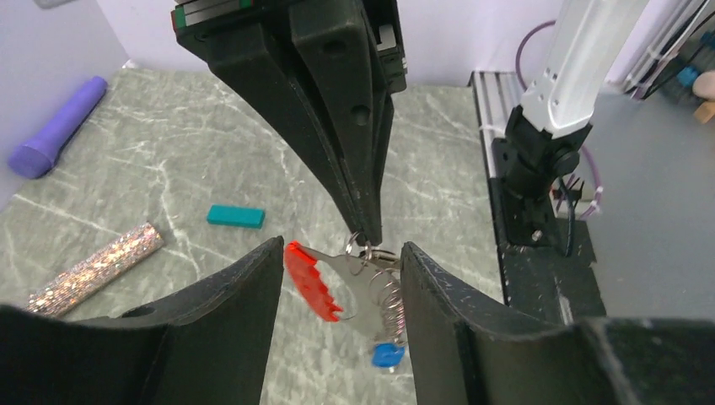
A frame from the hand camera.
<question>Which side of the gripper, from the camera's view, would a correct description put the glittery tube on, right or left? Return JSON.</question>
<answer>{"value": "left"}</answer>
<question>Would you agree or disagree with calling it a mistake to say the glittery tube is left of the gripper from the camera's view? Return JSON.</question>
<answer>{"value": "disagree"}</answer>
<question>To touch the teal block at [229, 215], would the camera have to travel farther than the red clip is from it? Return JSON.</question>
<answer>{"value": "yes"}</answer>
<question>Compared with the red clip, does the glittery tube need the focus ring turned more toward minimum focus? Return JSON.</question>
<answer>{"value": "no"}</answer>
